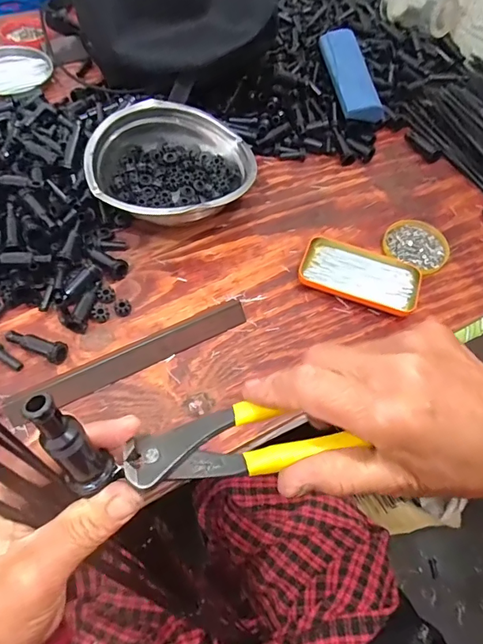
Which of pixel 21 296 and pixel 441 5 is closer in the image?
pixel 21 296

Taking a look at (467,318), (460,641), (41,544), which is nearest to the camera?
(41,544)

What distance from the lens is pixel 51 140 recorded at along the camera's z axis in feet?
2.059

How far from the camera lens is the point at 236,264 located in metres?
0.569

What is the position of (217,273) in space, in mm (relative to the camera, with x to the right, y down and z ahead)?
(-30, -61, 558)

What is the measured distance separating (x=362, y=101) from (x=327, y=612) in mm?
675

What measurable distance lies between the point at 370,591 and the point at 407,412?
15.03 inches

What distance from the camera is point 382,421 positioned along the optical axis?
20.2 cm

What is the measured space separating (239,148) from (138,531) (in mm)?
534

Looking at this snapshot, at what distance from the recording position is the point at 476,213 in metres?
0.653

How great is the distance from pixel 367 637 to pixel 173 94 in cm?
70.9

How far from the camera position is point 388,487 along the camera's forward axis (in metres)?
0.218

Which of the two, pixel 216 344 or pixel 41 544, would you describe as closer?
pixel 41 544

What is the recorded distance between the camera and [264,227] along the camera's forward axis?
0.611m

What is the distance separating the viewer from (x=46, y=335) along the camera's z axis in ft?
1.638

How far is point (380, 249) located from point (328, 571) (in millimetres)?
396

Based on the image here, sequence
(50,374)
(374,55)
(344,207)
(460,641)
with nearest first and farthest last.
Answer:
(50,374) → (344,207) → (374,55) → (460,641)

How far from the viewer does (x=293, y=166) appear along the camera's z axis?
0.678 m

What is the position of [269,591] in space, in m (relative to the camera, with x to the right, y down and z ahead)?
(0.033, 0.316, 0.525)

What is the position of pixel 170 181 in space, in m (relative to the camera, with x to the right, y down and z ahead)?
(-0.097, -0.192, 0.611)

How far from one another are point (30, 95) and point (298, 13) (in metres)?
0.480

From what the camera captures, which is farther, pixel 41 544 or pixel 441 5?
pixel 441 5

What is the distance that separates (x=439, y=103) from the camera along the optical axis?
2.476 ft
